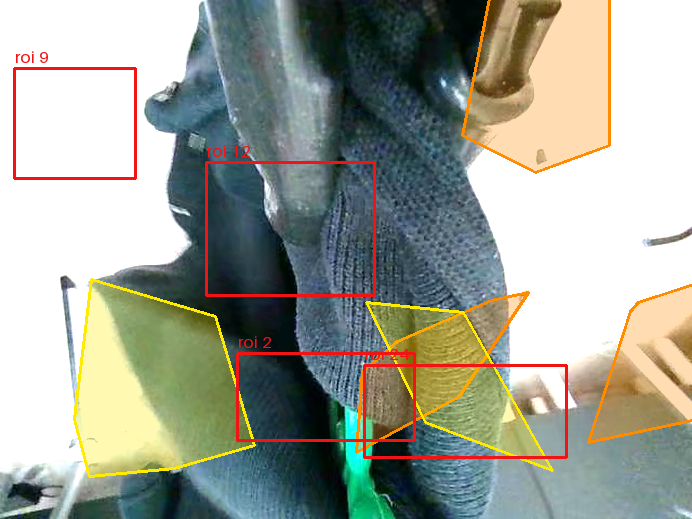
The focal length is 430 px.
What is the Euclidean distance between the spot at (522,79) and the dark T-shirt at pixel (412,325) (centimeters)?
4.1 cm
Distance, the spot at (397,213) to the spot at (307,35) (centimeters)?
3.2 cm
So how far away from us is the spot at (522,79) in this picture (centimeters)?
6.3 cm
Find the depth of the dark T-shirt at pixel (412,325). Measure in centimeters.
7.0 cm
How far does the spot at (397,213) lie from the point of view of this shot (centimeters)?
6.0 cm
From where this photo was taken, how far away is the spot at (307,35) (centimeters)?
6.6 cm
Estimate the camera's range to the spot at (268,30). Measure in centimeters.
6.8 cm
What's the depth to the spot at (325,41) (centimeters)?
6.5 cm
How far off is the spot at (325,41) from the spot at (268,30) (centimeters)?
1.0 cm
